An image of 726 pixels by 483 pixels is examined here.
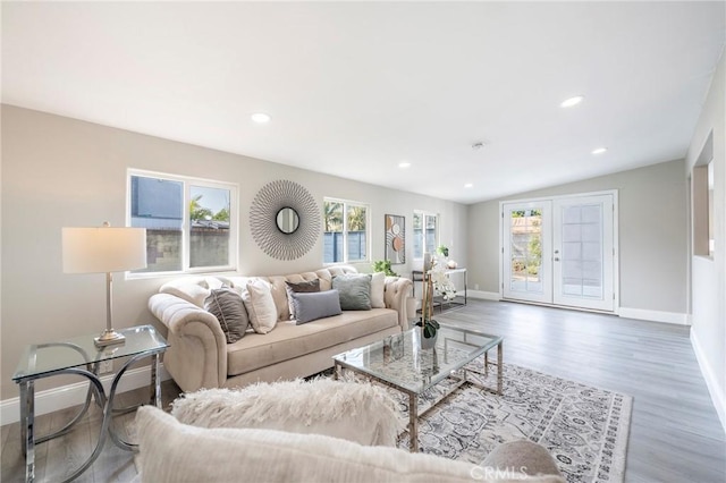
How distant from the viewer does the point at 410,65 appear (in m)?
1.89

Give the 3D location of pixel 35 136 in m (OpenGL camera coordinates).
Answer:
(-2.26, 0.73, -2.11)

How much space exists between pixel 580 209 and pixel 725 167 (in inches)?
151

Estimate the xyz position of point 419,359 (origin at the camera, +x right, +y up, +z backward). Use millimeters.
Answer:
(388, -819, -2107)

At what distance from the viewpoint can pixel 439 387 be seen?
2.49 m

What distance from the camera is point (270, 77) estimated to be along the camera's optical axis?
1.93 m

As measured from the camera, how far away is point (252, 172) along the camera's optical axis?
3.28m

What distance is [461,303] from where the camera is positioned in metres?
6.11

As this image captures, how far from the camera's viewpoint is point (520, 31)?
5.48 ft

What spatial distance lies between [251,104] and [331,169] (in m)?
1.72

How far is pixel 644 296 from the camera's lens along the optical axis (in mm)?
4879

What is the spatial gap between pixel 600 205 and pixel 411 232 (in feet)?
10.9

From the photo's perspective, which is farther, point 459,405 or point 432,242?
point 432,242

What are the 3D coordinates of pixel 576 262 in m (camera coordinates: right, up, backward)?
(3.90, -0.38, -5.56)

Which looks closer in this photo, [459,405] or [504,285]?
[459,405]

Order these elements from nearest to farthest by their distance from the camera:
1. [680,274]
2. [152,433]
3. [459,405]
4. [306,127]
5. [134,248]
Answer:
[152,433], [134,248], [459,405], [306,127], [680,274]

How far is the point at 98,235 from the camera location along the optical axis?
5.79 feet

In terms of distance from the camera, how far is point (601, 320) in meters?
4.78

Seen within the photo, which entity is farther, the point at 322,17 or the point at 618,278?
the point at 618,278

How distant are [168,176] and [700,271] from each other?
5.40 meters

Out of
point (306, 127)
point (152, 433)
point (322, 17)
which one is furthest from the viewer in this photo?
point (306, 127)

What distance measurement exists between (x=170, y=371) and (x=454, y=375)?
7.69ft

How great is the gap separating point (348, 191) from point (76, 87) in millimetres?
2957
